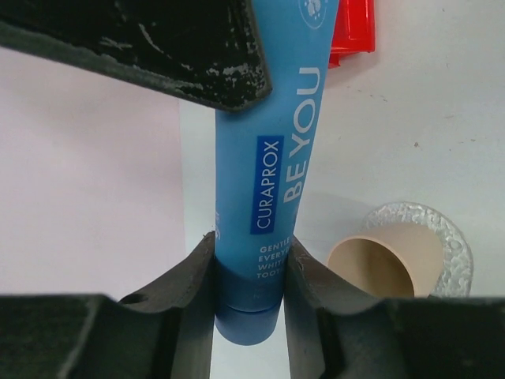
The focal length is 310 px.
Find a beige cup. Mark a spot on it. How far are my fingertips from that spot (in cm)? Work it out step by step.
Where the fingertips would meet: pixel (251, 228), depth: about 14.9 cm
Beige cup: pixel (411, 258), depth: about 22.8 cm
Ahead = object depth - fingertip depth = 22.8 - 14.9 = 7.9 cm
Right of the fingertips: about 11.8 cm
Down from the fingertips: about 3.2 cm
Distance = sqrt(ahead^2 + right^2 + down^2) = sqrt(7.9^2 + 11.8^2 + 3.2^2) = 14.6 cm
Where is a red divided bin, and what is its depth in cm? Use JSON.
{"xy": [355, 25], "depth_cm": 29.0}
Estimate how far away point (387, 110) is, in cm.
32.1
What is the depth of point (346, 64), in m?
0.346
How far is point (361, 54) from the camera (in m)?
0.332
